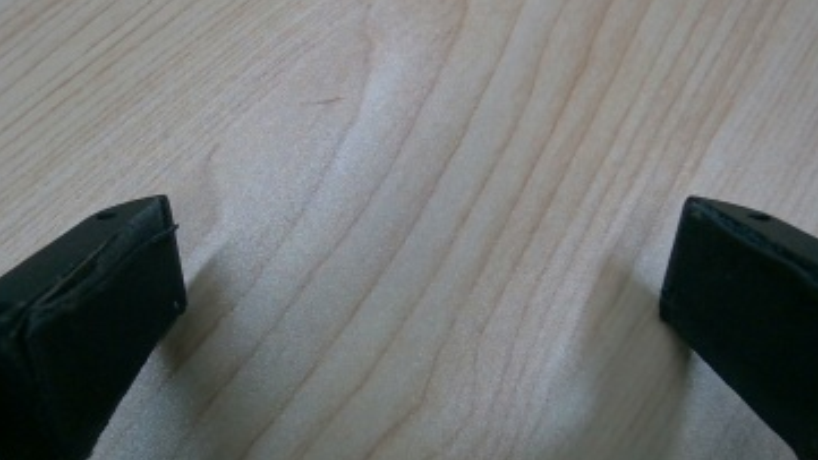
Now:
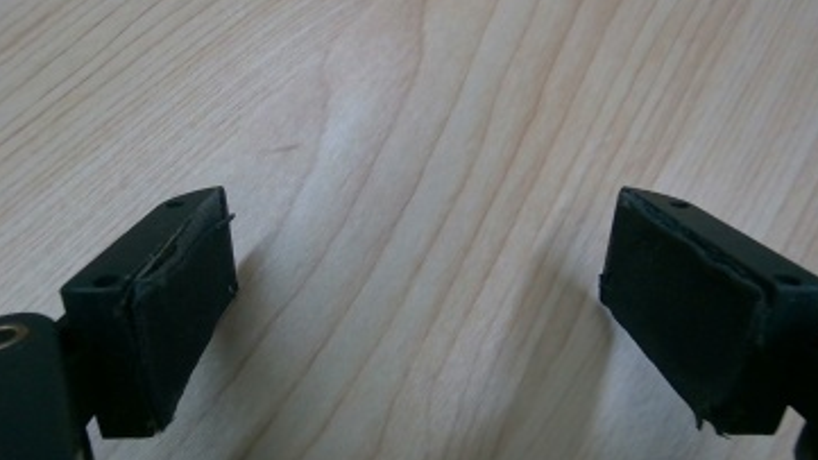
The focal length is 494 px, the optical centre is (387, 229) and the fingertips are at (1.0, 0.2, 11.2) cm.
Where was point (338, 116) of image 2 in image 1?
[381, 69]
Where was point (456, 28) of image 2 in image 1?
out of view
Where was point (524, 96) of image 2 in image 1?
[573, 50]
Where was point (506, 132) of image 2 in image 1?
[554, 86]
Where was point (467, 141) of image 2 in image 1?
[514, 94]
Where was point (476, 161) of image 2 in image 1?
[522, 114]
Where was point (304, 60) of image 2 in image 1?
[346, 14]
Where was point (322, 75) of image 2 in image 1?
[365, 29]
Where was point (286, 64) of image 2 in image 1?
[328, 18]
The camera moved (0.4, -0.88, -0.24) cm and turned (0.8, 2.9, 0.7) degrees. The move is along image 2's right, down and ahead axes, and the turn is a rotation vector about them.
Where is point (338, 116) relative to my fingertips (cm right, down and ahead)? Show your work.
Match in image 1: (381, 69)
Lens distortion: small
With the camera's turn undone = (381, 69) rotated by (-0.8, -2.9, -0.7) degrees = (354, 77)
Shift in y = 77 - 116 = -39 px
Pixels from centre = 77 - 229 = -152 px
Depth = (focal length × move down - pixels from centre × move ahead) / shift = (494 × (-0.88) - (-152) × (-0.24)) / (-39) = (-434.72 - 36.48) / (-39) = -471.2 / (-39) = 12.1 cm
Right of the camera = (x - centre x) × depth / focal length = (338 - 387) × 12.1 / 494 = -1.2 cm
Down from the camera = (y - centre y) × depth / focal length = (116 - 229) × 12.1 / 494 = -2.8 cm
From the fingertips = (right, down, depth) - fingertips = (-1.2, -2.8, 12.1) - (1.0, 0.2, 11.2) = (-2.2, -3.0, 0.9) cm
Between the fingers? no
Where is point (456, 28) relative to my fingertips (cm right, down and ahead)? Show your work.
Match in image 1: out of view, so can't triangulate
Estimated depth ≈ 13.1 cm
Right of the camera = (x - centre x) × depth / focal length = (456 - 387) × 13.1 / 494 = 1.8 cm
Down from the camera = (y - centre y) × depth / focal length = (28 - 229) × 13.1 / 494 = -5.3 cm
From the fingertips = (right, down, depth) - fingertips = (1.8, -5.3, 13.1) - (1.0, 0.2, 11.2) = (0.8, -5.5, 1.9) cm
Between the fingers? no
